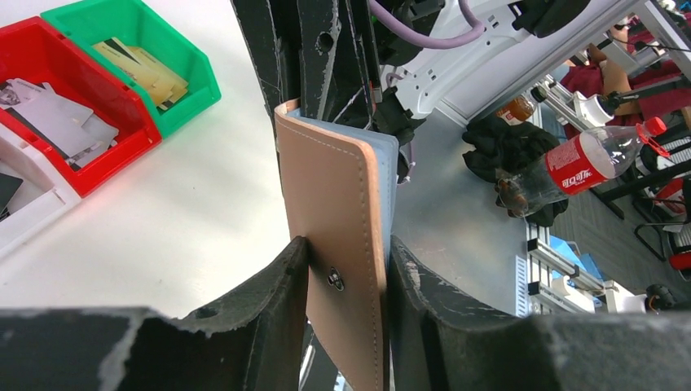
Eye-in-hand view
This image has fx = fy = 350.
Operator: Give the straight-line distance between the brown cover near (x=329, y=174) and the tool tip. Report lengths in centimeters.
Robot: about 4.2 centimeters
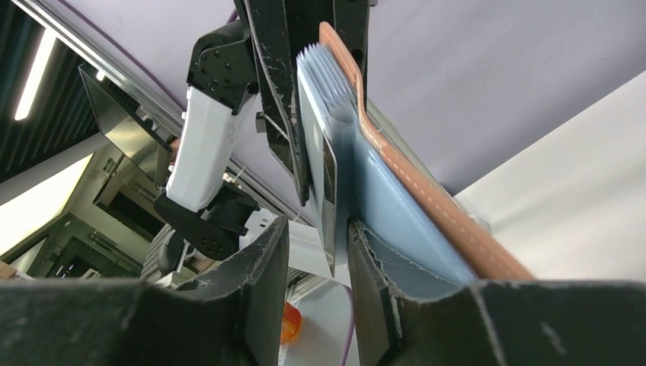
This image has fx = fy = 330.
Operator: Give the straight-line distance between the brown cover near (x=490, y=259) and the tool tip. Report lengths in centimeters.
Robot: about 8.2 centimeters
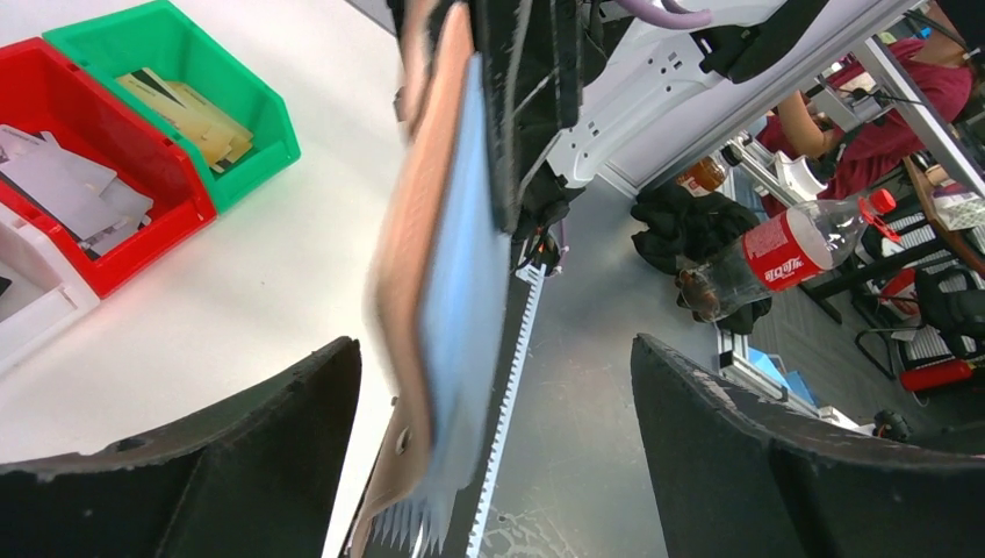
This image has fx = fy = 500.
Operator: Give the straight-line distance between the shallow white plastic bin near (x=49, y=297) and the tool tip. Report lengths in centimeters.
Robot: about 38.2 centimeters
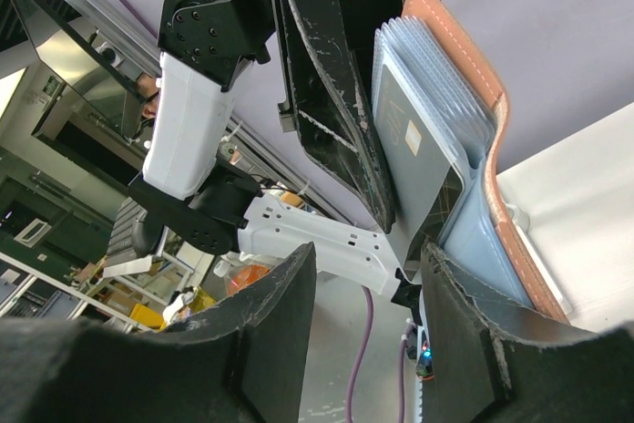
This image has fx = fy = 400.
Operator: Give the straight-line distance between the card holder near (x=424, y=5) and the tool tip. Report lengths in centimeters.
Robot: about 8.9 centimeters
